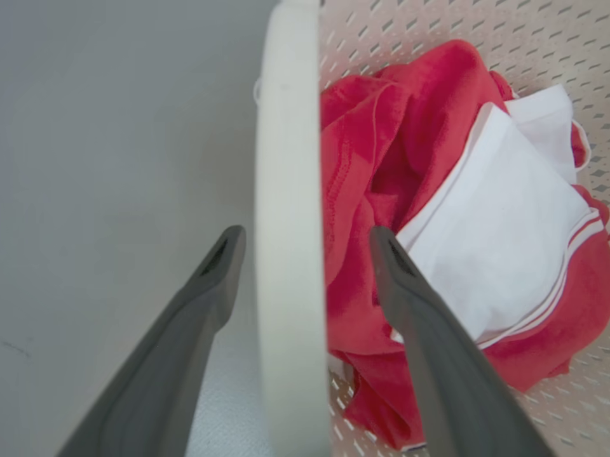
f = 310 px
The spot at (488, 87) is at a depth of 0.129 metres.
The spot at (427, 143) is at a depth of 0.126 metres.
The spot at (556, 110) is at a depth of 0.173 metres.
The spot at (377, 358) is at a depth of 0.125 metres.
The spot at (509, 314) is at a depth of 0.147 metres.
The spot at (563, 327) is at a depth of 0.165 metres.
